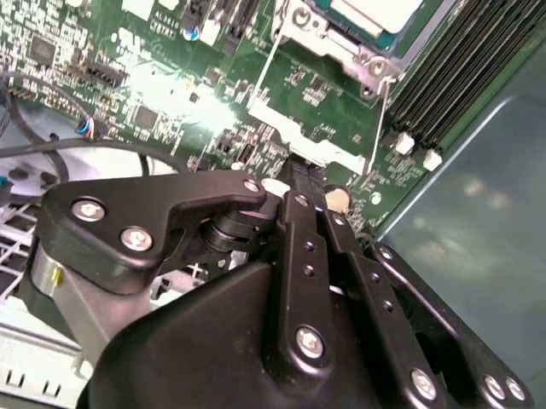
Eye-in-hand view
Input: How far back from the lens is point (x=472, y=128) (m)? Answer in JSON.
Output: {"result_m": 0.191}
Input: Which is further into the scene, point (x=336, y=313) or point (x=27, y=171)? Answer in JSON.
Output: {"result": "point (x=27, y=171)"}
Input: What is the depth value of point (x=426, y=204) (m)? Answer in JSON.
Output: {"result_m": 0.203}
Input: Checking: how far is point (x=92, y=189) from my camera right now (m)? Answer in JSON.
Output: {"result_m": 0.076}
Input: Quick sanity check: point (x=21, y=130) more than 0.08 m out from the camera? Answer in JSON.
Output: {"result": true}
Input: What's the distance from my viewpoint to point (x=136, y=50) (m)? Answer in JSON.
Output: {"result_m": 0.173}
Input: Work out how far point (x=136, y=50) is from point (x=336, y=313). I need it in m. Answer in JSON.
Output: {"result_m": 0.163}
